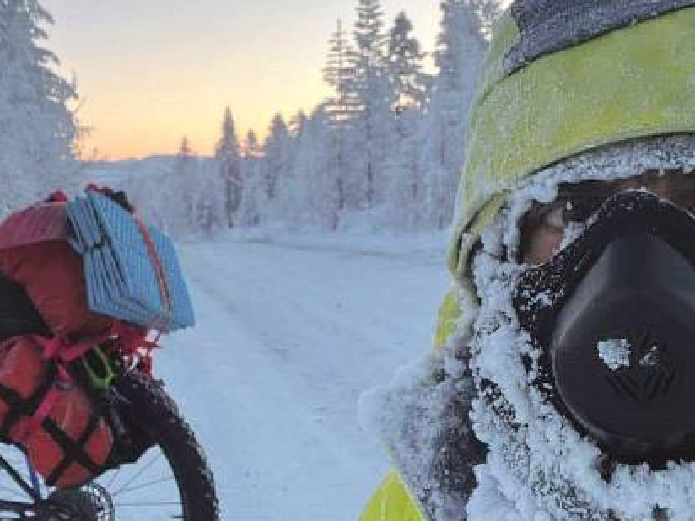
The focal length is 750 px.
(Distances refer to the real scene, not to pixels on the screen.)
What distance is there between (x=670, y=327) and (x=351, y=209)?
191ft

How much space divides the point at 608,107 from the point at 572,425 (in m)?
0.49

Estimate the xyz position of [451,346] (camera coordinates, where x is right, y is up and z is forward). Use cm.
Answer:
(18, -16, 139)

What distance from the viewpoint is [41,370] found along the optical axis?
266 centimetres

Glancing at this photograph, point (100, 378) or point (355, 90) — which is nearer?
point (100, 378)

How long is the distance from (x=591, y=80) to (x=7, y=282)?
2265 mm

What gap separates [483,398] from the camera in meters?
1.23

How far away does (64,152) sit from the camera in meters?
30.0

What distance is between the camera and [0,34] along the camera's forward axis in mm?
26401

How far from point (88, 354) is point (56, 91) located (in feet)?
94.2

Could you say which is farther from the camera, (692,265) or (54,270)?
(54,270)

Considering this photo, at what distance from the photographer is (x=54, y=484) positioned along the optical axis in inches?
106

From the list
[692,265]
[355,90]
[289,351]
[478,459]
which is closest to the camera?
[692,265]

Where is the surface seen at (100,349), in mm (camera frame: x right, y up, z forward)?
(-942, -341, 2773)

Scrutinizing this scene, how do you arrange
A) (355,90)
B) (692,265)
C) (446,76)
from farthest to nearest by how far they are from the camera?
(355,90)
(446,76)
(692,265)

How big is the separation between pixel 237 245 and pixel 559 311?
52217mm

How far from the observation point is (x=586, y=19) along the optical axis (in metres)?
1.35

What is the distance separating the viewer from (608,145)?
123cm

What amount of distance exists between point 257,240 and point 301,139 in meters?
17.1

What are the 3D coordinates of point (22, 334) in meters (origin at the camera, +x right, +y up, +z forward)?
(-1.22, -0.28, 2.69)

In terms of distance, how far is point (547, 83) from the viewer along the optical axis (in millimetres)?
1339

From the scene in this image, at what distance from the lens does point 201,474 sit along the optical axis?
2803 mm

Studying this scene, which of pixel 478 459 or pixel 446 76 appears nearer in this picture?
pixel 478 459
